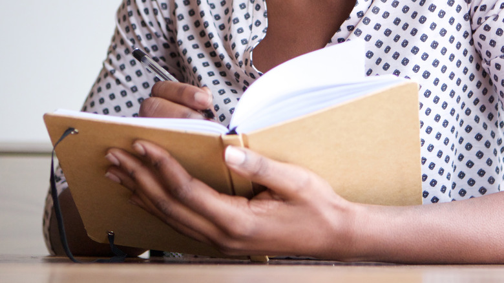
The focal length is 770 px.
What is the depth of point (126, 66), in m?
0.884
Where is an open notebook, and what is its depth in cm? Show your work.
Position in the image: (264, 124)
Edges: (68, 178), (417, 114)
Size in the image = √((417 - 68)² + (178 - 114)²) = 355 px
Real size ≈ 24.3 cm
Depth = focal length × real size / size in the image = 770 × 24.3 / 355 = 52.7 cm
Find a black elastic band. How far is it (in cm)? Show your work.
Position in the image: (59, 216)
Edges: (53, 147), (95, 262)
Size in the image = √((95 - 53)² + (262 - 147)²) = 122 px
Real size ≈ 8.7 cm
Depth = focal length × real size / size in the image = 770 × 8.7 / 122 = 54.9 cm
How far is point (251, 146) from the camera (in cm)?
50.5
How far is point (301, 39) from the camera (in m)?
0.792
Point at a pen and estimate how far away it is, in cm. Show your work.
Position in the image: (162, 74)
Edges: (134, 50), (214, 118)
Size in the image = √((214 - 134)² + (118 - 50)²) = 105 px
Real size ≈ 9.3 cm
Depth = focal length × real size / size in the image = 770 × 9.3 / 105 = 68.2 cm
